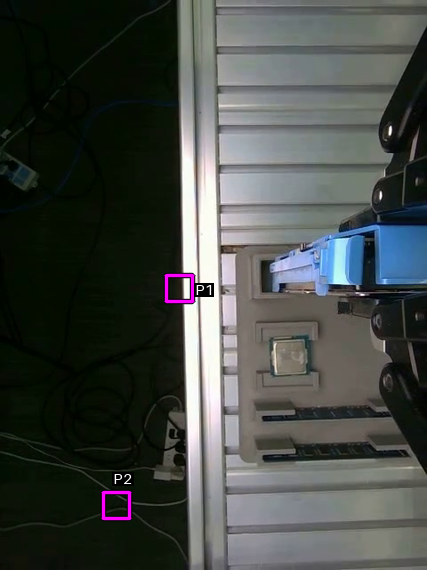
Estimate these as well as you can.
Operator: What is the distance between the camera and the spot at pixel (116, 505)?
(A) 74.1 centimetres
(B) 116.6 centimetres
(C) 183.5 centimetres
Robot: (B) 116.6 centimetres
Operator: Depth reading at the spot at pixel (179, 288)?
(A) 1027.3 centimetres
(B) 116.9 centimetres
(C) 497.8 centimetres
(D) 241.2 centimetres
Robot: (B) 116.9 centimetres
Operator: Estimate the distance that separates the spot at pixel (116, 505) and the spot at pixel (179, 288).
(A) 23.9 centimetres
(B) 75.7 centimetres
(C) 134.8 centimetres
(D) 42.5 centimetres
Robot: (B) 75.7 centimetres
